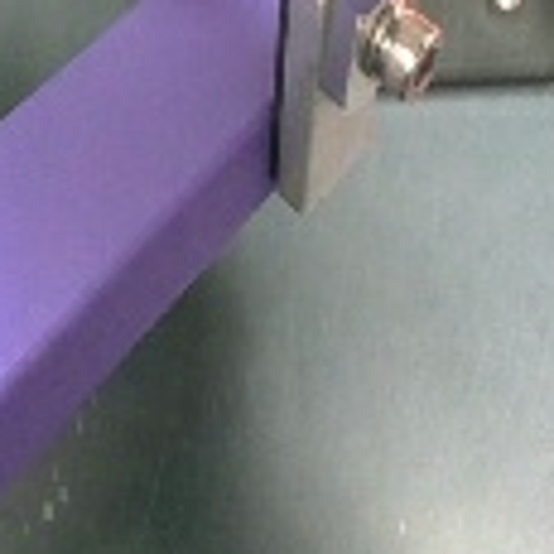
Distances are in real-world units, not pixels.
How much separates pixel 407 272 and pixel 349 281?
0.054 ft

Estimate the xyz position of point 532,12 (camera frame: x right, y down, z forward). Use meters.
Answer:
(0.083, -0.065, 0.251)

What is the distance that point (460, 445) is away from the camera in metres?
0.187

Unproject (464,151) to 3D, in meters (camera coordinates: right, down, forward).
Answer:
(0.056, -0.029, 0.231)

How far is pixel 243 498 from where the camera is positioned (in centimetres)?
17.5

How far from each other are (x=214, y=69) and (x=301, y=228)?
0.276 feet

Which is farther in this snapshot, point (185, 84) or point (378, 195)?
point (378, 195)

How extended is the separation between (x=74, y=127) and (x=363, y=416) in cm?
9.6

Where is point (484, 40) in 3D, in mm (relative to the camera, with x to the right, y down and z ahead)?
(66, -57, 244)

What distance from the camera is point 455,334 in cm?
20.1

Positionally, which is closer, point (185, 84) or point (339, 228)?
point (185, 84)

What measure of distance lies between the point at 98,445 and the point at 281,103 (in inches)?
3.33

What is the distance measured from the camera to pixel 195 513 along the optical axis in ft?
0.566

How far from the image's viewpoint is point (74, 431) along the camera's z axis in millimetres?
178

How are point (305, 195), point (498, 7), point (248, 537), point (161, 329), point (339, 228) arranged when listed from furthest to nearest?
point (498, 7) → point (339, 228) → point (161, 329) → point (248, 537) → point (305, 195)

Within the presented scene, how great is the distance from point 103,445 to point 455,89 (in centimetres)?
13.9

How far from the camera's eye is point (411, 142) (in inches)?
9.07

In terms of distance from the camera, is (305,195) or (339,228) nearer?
(305,195)

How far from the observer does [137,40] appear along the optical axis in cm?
13.2

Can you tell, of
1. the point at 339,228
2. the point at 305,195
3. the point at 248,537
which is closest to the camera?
the point at 305,195

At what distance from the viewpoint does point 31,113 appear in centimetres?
12.3

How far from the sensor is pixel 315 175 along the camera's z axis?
134mm
